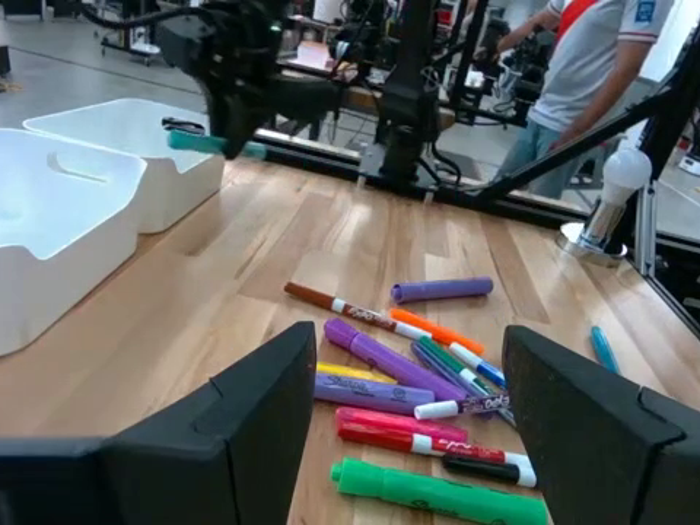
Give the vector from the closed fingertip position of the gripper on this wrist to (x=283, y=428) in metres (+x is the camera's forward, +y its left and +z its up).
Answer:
(-0.030, 0.027, -0.007)

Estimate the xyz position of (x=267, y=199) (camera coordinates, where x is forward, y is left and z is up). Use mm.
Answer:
(621, 106, 82)

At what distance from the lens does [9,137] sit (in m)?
0.414

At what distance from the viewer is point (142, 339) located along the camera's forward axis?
34.3 centimetres

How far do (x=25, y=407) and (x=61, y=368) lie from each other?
0.034m

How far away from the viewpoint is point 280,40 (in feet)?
1.438

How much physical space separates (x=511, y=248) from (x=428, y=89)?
0.257 meters

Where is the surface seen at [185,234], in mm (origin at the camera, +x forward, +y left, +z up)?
(493, 167, 29)

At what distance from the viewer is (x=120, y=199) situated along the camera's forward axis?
1.415 feet

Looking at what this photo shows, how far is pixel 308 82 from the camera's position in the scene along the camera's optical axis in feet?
1.448

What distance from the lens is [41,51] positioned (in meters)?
4.425

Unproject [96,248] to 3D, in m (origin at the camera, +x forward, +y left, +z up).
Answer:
(0.365, 0.190, 0.010)

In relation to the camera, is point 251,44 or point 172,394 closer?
point 172,394

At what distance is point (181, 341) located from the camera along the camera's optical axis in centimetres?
34.7

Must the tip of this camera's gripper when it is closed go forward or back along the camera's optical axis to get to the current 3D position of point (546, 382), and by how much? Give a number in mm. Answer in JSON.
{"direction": "back", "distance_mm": 24}

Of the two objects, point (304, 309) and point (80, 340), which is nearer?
point (80, 340)

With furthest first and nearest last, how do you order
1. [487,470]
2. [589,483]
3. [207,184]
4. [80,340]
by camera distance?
[207,184] → [80,340] → [487,470] → [589,483]

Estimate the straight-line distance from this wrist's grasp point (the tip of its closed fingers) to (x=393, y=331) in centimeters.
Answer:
30.2

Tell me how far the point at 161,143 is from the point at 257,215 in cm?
17.2

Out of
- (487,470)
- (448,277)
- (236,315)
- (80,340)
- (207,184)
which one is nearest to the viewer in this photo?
(487,470)

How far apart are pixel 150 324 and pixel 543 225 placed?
1.986 feet

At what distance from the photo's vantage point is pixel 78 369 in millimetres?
306

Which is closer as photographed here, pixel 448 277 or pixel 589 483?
pixel 589 483

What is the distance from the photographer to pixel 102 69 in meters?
4.452

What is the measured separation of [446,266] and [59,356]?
0.384 m

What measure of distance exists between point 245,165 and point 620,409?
2.288 feet

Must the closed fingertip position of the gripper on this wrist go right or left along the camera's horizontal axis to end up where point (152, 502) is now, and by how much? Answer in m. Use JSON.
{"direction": "left", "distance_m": 0.033}
